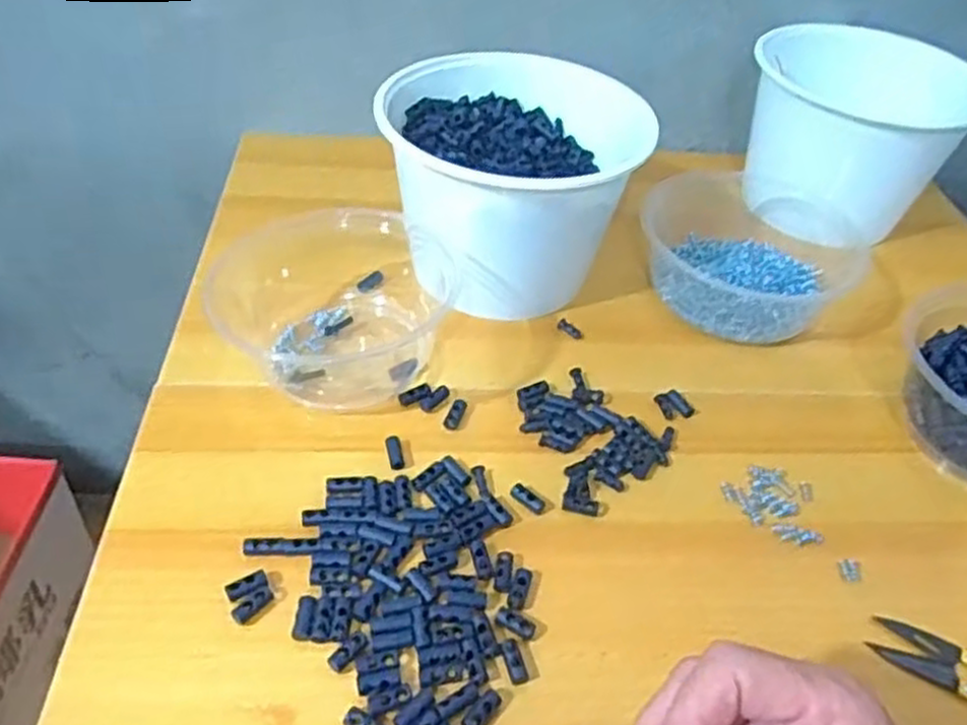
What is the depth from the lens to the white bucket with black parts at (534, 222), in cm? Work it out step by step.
Opposite edges: (376, 127), (659, 127)
Actual span across the view: about 18.3 cm
Apparent span = 659 - 376 = 283 px
Focal length: about 780 px
Depth = focal length * actual span / apparent span = 780 * 18.3 / 283 = 50.4 cm
